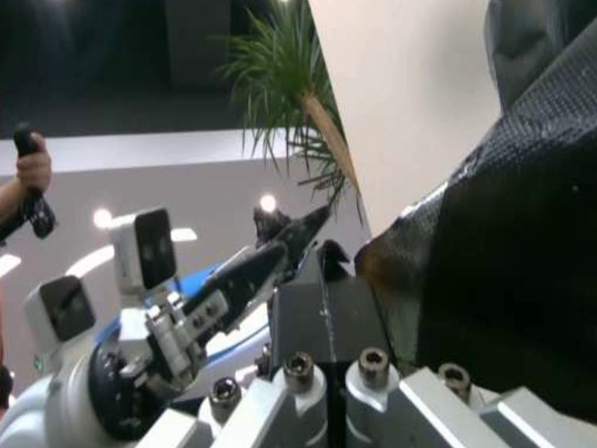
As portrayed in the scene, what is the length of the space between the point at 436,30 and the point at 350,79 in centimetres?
27.9

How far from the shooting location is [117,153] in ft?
11.990

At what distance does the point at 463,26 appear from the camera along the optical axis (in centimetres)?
46.4

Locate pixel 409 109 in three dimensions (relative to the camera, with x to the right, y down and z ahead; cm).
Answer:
(17.1, -13.4, 59.3)

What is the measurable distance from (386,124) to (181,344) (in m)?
0.496

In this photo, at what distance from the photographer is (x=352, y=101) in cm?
78.2

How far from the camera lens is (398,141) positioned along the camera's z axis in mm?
627

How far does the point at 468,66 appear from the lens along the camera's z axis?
0.461 meters

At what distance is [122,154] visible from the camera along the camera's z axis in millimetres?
3660

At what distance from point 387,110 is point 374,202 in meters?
0.133

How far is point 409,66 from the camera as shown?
1.913 ft

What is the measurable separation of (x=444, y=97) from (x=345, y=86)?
326 mm

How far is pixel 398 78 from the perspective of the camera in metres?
0.611

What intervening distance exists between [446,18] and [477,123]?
0.118 m

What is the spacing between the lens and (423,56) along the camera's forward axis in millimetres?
546

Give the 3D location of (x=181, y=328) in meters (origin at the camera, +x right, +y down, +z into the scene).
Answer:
(-0.088, 0.059, 0.280)

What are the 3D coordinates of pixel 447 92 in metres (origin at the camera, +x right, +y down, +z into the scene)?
(0.195, -0.129, 0.501)
